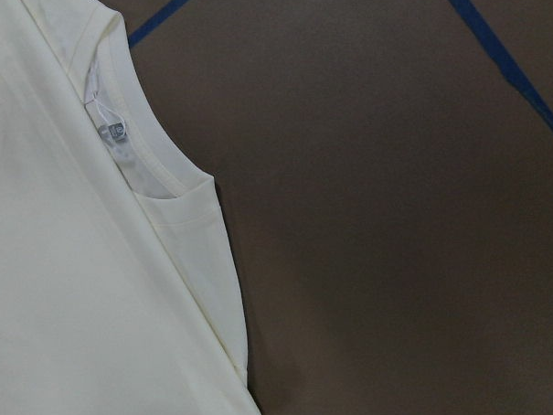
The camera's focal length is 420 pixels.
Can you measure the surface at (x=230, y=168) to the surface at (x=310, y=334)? It's about 13 centimeters.
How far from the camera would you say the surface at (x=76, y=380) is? Around 34 centimeters.
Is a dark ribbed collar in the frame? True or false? false
